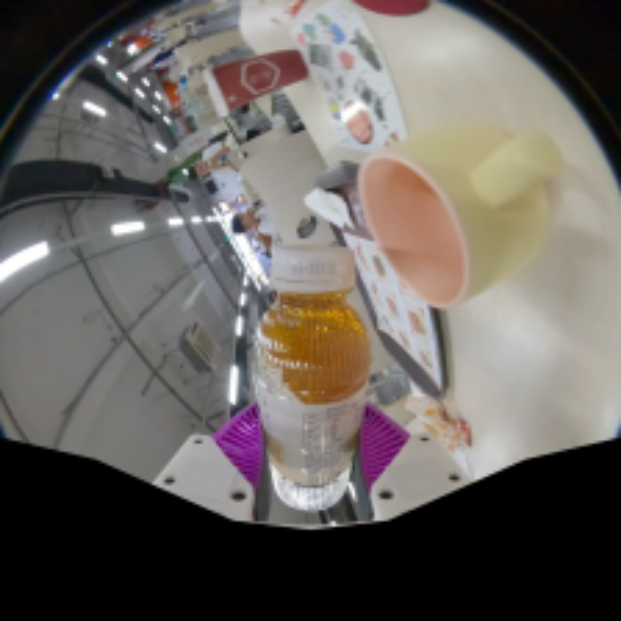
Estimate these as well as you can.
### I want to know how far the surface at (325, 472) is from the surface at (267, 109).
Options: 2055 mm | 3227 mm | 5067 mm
2055 mm

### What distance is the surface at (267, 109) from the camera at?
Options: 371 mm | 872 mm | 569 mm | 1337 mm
1337 mm

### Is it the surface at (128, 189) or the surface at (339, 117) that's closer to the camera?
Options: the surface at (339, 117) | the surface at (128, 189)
the surface at (339, 117)

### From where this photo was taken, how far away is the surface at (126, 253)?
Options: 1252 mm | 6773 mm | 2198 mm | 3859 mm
3859 mm

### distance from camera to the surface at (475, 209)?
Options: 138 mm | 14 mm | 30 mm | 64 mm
64 mm

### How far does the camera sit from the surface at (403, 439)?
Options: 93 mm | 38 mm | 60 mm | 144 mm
93 mm

